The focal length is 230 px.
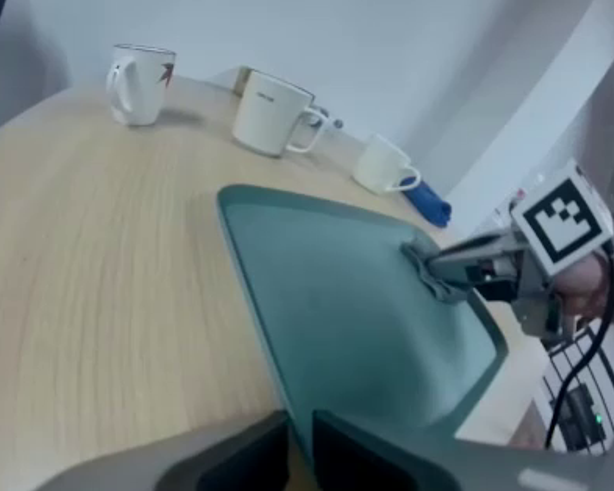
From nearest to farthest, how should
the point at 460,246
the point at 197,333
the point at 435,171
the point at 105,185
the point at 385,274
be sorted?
the point at 197,333 < the point at 105,185 < the point at 385,274 < the point at 460,246 < the point at 435,171

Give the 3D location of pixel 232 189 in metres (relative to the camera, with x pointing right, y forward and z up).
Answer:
(-0.064, 0.201, 0.050)

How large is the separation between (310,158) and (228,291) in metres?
0.35

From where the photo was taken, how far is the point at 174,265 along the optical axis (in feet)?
0.43

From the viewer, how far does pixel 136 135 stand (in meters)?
0.24

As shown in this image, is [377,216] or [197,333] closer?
[197,333]

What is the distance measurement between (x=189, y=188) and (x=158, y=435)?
7.62 inches

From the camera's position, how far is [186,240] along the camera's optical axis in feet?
0.50

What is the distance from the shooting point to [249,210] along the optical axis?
207 millimetres

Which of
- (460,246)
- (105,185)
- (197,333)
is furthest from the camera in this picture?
(460,246)

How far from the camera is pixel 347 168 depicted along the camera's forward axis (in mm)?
512

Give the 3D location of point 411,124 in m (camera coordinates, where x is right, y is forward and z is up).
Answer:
(0.485, 1.051, 0.575)

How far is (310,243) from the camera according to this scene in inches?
8.26

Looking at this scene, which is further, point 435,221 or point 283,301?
point 435,221

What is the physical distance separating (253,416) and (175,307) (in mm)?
71

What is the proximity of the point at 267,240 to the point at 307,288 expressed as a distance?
2.03 inches

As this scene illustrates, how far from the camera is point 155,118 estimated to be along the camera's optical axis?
0.909 ft

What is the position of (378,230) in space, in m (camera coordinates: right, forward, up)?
(0.092, 0.304, 0.020)

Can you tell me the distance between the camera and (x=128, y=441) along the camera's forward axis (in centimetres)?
5.6

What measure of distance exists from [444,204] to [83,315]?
62.6 cm

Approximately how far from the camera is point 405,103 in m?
0.97

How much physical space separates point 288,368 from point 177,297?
0.248ft

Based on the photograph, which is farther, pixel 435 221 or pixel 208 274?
pixel 435 221
